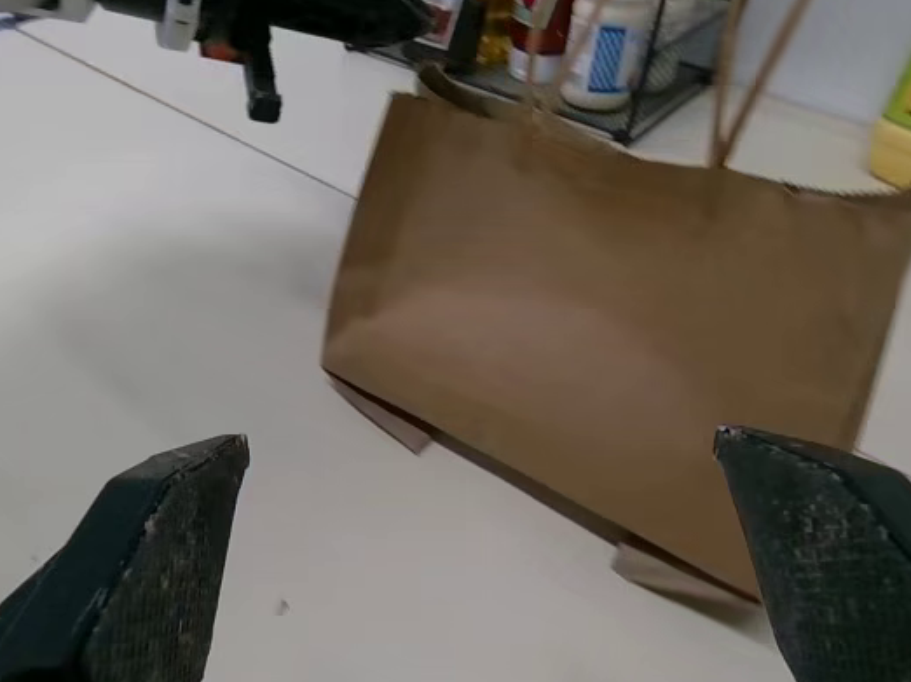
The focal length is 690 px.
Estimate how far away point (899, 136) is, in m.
0.492
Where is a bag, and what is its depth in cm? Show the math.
Position in the image: (573, 304)
Edge pixels: (425, 98), (883, 339)
Span in the image = sqrt((883 - 425)^2 + (339 - 98)^2) = 518 px
Actual span: about 18.9 cm
Depth = focal length * actual span / span in the image = 690 * 18.9 / 518 = 25.2 cm
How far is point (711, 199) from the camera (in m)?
0.232
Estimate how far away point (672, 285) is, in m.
0.240
